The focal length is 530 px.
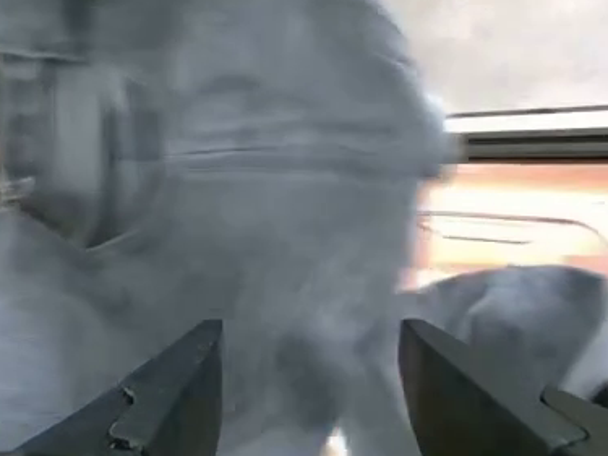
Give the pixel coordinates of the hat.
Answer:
(180, 200)

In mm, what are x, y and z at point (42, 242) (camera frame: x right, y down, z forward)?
(-72, 4, 141)

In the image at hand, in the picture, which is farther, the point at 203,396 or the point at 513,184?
the point at 513,184

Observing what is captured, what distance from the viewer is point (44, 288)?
13.5 cm

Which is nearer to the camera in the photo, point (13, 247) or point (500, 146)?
point (13, 247)

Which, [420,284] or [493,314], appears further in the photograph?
[420,284]

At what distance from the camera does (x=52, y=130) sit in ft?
0.49

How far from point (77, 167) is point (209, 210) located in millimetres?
41

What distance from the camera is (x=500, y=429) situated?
69 mm

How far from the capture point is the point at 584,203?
0.40 m

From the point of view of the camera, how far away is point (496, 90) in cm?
150.2

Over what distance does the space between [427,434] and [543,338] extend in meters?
0.27

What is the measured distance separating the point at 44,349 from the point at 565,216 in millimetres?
384

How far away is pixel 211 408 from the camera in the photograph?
8.8 cm

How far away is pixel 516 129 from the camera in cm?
43.5

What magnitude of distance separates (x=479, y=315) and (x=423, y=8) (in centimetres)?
163.7

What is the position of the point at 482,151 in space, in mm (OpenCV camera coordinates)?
(147, -63, 453)

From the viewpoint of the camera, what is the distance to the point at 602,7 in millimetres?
1438
